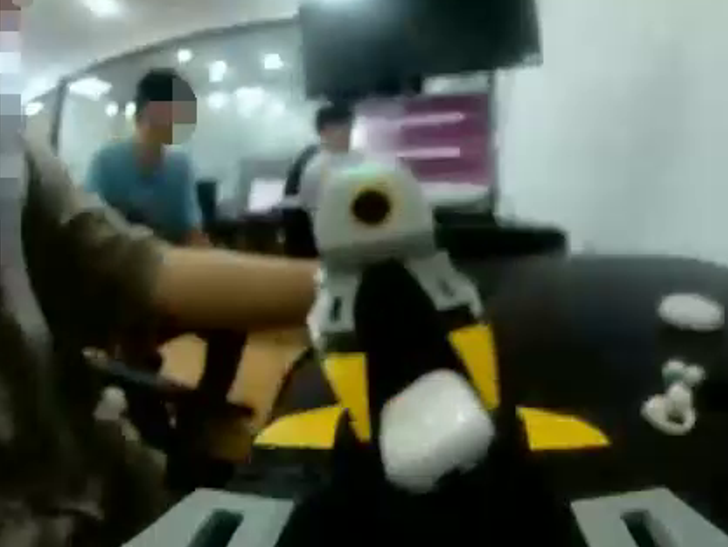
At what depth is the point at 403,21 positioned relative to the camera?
680mm

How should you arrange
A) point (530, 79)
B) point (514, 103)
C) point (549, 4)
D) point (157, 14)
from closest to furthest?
point (549, 4), point (530, 79), point (514, 103), point (157, 14)

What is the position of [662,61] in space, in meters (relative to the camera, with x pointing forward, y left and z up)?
(0.552, -0.694, 0.505)

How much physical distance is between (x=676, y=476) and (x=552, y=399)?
0.085 metres

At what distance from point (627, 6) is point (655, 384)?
1.076 metres

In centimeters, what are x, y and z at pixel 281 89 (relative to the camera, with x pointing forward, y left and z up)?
(252.3, 68.2, 136.8)

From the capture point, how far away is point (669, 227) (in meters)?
0.644

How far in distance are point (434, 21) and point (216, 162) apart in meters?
2.419

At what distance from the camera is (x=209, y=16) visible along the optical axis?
2312 millimetres

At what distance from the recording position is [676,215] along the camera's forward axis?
611 mm

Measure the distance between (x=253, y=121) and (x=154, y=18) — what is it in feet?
4.831

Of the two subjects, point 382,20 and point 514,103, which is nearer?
point 382,20

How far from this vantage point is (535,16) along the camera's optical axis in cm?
50.0

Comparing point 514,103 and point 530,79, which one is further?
point 514,103

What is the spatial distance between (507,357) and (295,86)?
9.136ft

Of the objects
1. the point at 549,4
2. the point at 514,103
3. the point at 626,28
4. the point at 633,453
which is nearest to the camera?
the point at 633,453

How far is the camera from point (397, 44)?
70.6 centimetres

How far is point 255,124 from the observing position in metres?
2.583

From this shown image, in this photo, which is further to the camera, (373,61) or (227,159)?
(227,159)

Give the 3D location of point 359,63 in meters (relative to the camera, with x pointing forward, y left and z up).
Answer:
(0.787, 0.028, 0.501)

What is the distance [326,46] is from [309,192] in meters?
0.809

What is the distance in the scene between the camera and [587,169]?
1031mm

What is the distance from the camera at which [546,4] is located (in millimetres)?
1120
